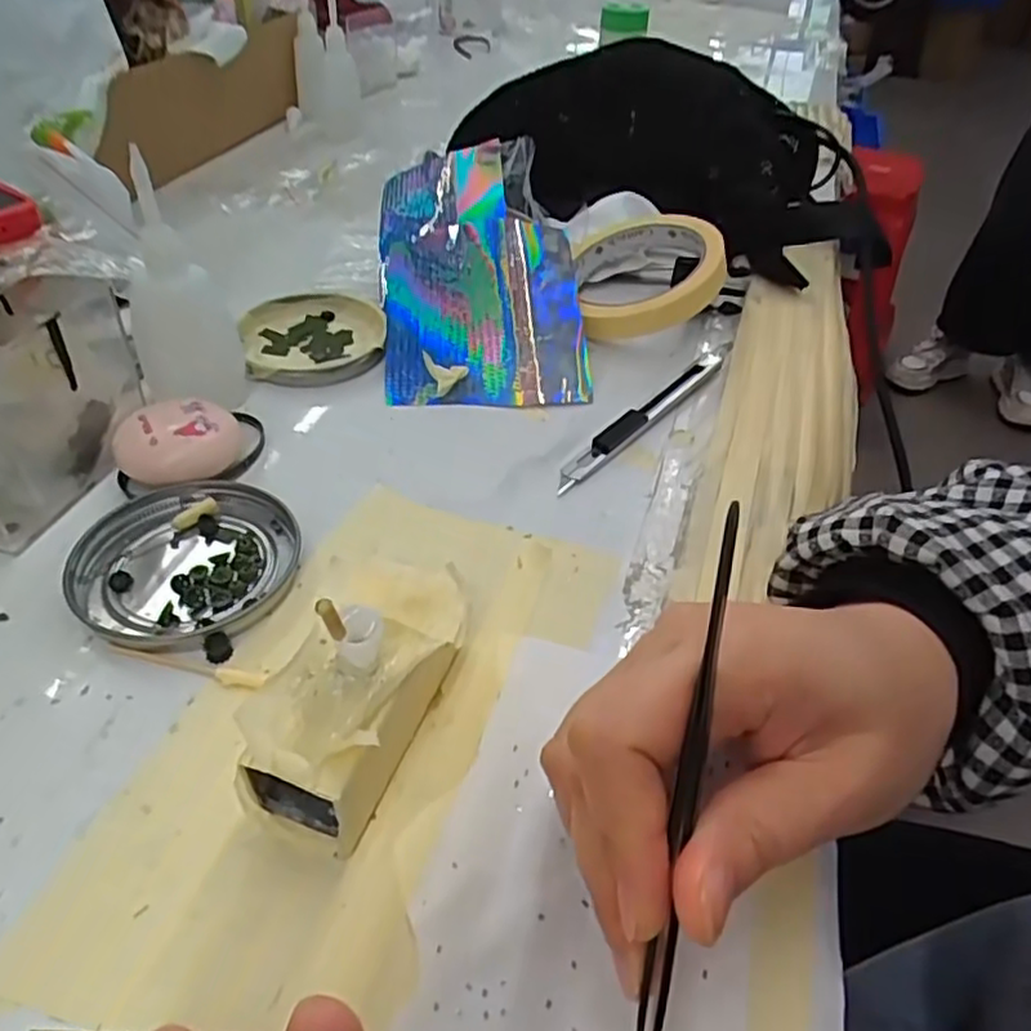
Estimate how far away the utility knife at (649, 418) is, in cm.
36.9
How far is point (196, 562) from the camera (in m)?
0.277
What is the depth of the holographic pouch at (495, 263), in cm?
41.0
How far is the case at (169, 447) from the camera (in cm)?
31.4
